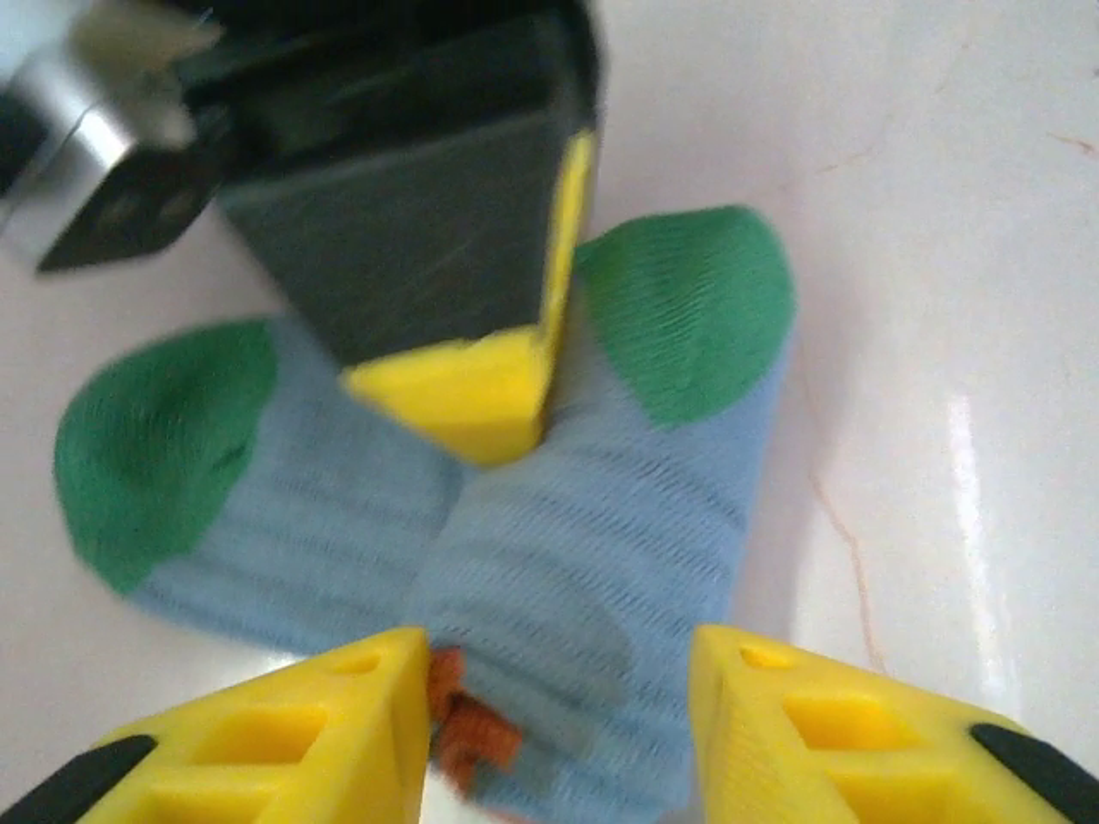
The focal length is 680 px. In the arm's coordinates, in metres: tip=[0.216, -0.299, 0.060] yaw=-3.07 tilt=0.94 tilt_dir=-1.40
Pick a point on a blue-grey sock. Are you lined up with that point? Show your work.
Blue-grey sock: at (242, 498)
Going straight down, the gripper lands at: (569, 669)
Error right in the image ≈ -0.076 m
Error up in the image ≈ 0.042 m
Image right, in the arm's axes = (cos(yaw), sin(yaw)) = (cos(-3.07), sin(-3.07)) = (-0.997, -0.072)
Image up, in the arm's axes = (-sin(yaw), cos(yaw)) = (0.072, -0.997)
Move = error right × image right + error up × image up = -0.076 × (-0.997, -0.072) + 0.042 × (0.072, -0.997) = (0.079, -0.036) m
Goal = tip + move = (0.216, -0.299) + (0.079, -0.036) = (0.295, -0.335) m
Length of the move = √(0.079² + (-0.036)²) = 0.087 m
Lined up (within 0.02 m)? 0.087 ≥ 0.02, so no
